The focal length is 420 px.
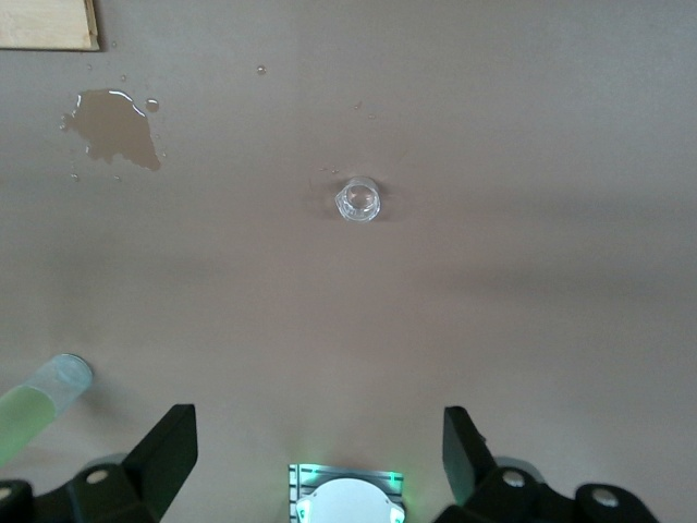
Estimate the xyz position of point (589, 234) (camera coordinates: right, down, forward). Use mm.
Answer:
(308, -37, 541)

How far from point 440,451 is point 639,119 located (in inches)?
21.76

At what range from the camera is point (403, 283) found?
58.6 centimetres

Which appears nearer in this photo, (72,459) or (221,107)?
(221,107)

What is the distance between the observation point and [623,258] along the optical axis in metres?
0.55

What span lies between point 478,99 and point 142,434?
2.445ft

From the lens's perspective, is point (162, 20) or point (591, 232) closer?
point (162, 20)

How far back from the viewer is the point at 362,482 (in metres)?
0.71

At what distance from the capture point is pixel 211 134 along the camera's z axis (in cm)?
53.1

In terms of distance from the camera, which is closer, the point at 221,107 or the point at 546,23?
the point at 546,23

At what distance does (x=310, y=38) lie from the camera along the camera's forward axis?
1.583 feet

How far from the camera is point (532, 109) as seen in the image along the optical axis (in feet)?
1.61

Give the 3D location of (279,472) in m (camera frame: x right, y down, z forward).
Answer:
(-0.126, 0.366, 0.735)

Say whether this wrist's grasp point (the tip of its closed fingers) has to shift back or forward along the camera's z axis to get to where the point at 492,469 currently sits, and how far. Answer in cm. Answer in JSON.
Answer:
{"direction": "back", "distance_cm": 5.0}

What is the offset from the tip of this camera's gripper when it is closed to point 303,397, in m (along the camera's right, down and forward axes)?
(-0.065, 0.153, 0.506)

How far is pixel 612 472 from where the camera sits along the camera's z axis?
67.7cm

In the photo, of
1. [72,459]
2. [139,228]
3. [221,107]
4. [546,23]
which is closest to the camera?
[546,23]

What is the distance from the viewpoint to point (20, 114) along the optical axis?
21.28 inches

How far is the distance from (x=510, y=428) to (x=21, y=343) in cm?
79.6

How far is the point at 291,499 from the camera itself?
75.7 centimetres

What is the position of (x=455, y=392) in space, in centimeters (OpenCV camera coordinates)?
(16.0, 19.8, 64.5)

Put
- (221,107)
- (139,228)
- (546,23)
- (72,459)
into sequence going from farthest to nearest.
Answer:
(72,459)
(139,228)
(221,107)
(546,23)

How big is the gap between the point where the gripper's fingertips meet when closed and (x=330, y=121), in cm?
42.1

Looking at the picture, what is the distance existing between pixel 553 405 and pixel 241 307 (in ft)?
1.63

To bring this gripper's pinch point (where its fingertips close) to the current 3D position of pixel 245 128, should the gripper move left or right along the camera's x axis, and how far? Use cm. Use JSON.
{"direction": "left", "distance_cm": 12.1}

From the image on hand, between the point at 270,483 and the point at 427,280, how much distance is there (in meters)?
0.47

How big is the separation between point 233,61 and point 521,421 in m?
0.65
